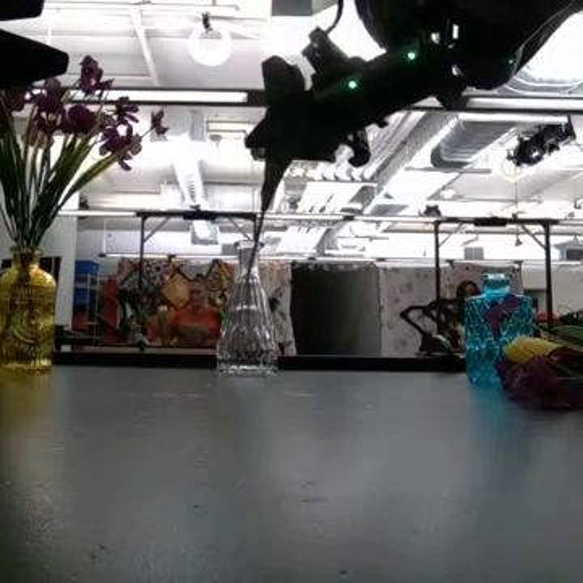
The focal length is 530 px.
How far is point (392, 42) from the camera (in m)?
0.505
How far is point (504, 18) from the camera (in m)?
0.431
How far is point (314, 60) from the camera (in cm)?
53.7
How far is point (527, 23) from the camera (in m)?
0.436
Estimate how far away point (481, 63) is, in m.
0.456
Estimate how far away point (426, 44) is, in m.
0.463
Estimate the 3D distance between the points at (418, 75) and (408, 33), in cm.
5.6
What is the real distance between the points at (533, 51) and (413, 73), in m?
0.111
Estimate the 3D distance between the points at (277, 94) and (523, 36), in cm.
20.7
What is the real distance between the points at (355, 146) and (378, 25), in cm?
12.8
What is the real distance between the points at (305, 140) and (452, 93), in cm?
16.8
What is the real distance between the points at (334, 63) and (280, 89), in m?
0.084
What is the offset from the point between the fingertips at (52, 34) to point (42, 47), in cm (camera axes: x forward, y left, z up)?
2.3, 1.3, 0.4
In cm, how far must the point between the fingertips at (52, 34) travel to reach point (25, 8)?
3.0
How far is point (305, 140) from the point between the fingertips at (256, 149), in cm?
5.6
